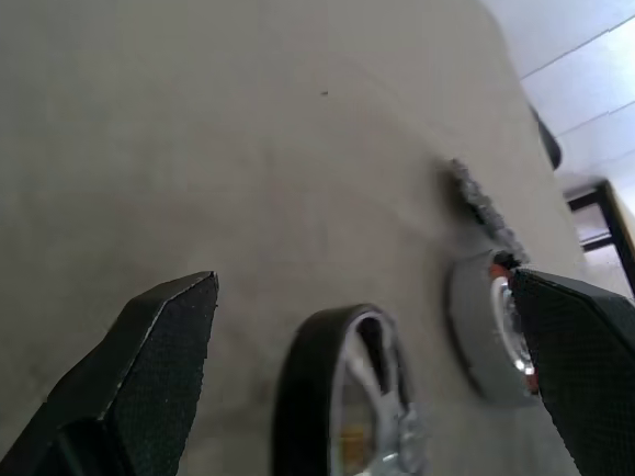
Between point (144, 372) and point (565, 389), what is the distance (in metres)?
0.074

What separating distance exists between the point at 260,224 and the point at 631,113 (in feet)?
4.327

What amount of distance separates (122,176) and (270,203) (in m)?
0.055

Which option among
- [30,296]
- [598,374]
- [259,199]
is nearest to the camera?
[598,374]

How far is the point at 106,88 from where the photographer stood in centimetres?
12.5

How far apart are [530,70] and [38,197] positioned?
3.310 ft

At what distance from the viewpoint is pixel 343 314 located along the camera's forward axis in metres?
0.130

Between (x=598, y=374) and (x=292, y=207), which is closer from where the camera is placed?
(x=598, y=374)

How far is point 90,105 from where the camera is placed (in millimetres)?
119

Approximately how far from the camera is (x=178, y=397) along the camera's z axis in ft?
0.252

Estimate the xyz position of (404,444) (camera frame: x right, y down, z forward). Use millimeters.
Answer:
(29, 69, 140)

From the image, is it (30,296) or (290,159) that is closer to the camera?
(30,296)

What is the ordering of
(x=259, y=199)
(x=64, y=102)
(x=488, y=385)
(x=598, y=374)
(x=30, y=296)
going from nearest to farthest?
(x=598, y=374), (x=30, y=296), (x=64, y=102), (x=259, y=199), (x=488, y=385)

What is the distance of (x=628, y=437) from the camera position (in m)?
0.062

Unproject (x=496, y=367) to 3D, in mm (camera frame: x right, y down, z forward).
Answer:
(93, 68, 220)

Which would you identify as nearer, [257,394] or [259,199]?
[257,394]

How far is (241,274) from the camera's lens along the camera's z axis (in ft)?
0.452

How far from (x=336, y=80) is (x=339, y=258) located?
0.354 ft

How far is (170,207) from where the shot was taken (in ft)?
0.416

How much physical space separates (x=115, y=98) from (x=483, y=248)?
25.9 centimetres

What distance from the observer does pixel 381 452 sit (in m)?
0.124

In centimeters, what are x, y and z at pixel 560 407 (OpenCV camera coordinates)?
(4.7, 3.3, 8.0)

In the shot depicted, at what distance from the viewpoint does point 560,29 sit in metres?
0.809
